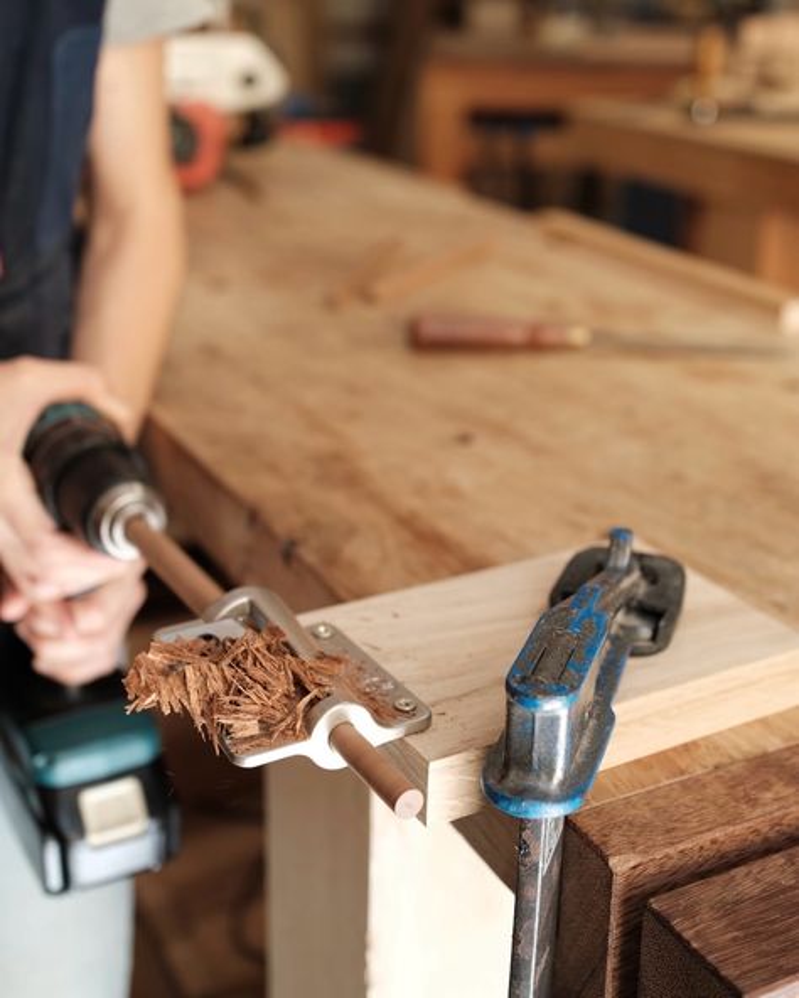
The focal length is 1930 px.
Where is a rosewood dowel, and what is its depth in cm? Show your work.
Position in the image: (208, 595)
Endpoints: (130, 521), (417, 811)
Apparent span = √((417 - 130)² + (811 - 521)²) = 408 px
Real span ≈ 17.0 cm
Depth = focal length × real span / apparent span = 1930 × 17.0 / 408 = 80.4 cm
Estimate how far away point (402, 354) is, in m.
1.194
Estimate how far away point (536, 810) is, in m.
0.698
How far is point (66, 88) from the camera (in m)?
1.077
